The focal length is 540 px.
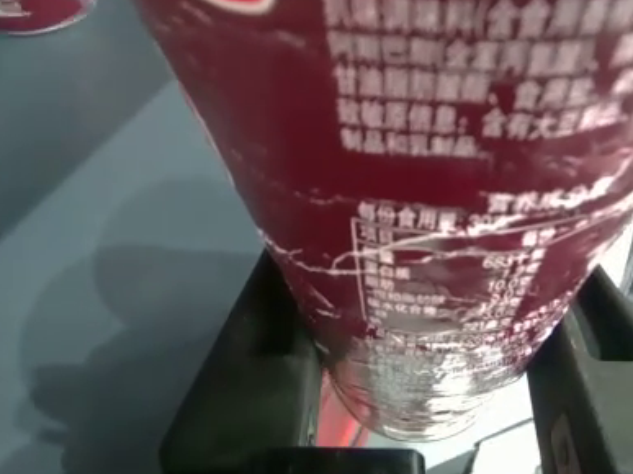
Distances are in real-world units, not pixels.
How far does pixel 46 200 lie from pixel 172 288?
7.0 cm

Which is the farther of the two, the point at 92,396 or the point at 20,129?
the point at 20,129

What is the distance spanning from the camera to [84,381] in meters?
0.206

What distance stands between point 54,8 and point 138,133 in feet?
0.312

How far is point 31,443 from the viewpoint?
19.4 cm

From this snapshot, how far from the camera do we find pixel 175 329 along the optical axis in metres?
0.217

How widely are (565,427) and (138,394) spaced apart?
0.165m

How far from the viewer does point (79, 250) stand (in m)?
0.232

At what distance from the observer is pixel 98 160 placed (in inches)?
10.06

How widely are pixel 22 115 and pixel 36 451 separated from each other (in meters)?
0.157

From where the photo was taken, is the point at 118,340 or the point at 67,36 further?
the point at 67,36

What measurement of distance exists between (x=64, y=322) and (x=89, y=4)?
0.196 meters

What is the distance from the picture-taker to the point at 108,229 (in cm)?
23.7

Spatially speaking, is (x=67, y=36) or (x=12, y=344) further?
(x=67, y=36)

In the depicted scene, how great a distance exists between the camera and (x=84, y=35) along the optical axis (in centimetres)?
30.3

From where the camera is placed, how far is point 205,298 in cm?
22.4

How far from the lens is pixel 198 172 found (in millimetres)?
256

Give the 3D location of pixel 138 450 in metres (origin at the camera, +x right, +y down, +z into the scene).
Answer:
(-0.061, 0.074, 0.194)

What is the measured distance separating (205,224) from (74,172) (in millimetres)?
65

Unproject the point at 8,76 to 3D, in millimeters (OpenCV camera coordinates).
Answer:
(-153, -81, 283)

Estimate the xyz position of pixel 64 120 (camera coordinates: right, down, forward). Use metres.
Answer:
(-0.119, -0.056, 0.268)
